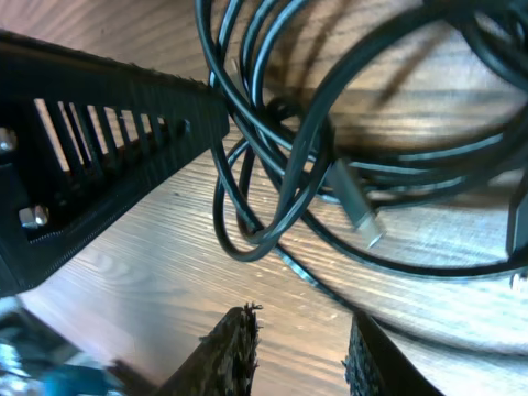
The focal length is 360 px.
In this picture, the small connector at (344, 183) is left of the gripper or right?

right

Quick check: fingertips to the small connector at (344, 183), along the approach axis, how far in cm? Just the number.

5.3

